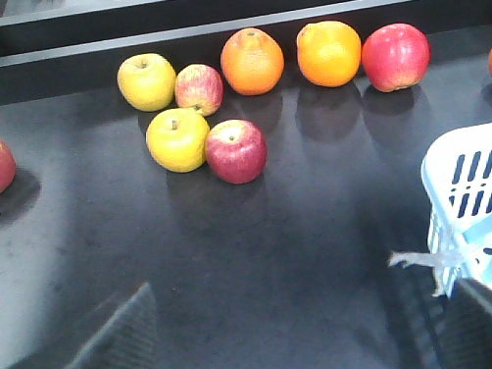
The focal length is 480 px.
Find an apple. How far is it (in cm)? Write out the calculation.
Position in the image: (397, 50)
Edges: (364, 67), (429, 45)
Apparent size = √((429 − 364)² + (67 − 45)²) = 69 px
True size ≈ 9.1 cm
Depth = focal length × true size / apparent size = 480 × 9.1 / 69 = 63.3 cm
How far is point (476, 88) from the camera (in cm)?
71.5
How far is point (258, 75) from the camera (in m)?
0.69
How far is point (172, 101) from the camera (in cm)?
72.9
